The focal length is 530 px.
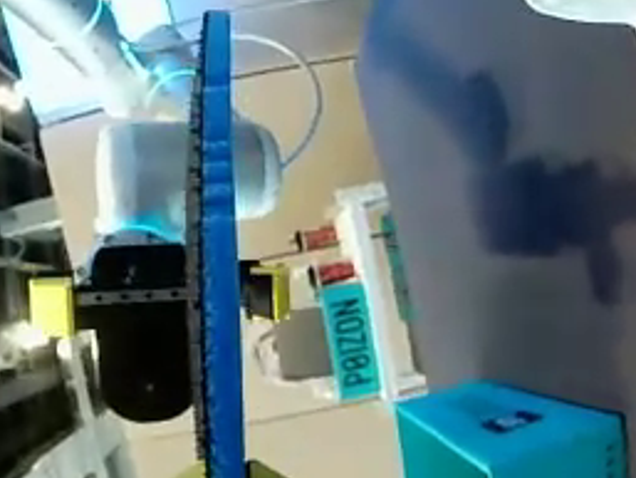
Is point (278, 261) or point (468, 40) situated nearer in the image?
point (468, 40)

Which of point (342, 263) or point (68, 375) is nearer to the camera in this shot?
point (342, 263)

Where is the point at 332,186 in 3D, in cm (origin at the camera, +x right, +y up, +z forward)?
(6.6, 22.4, 226.1)

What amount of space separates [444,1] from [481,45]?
0.098 metres

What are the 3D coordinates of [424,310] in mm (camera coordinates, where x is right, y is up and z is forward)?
(203, -133, 970)

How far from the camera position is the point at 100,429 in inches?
252.26

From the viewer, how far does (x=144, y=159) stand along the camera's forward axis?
43.1cm

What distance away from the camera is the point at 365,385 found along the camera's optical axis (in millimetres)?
1812

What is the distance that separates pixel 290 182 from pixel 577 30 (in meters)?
1.906

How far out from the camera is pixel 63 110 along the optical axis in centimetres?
197.0

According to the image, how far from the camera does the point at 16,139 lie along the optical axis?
5.764 m

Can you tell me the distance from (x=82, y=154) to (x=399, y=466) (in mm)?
2168

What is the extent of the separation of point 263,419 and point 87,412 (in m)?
5.030

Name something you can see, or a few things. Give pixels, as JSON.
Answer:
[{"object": "insole", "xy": [214, 273]}]

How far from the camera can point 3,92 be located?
18.023 feet

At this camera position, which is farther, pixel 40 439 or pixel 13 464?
pixel 40 439

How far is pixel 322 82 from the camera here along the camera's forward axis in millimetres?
2259

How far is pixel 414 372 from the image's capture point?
2.065 meters
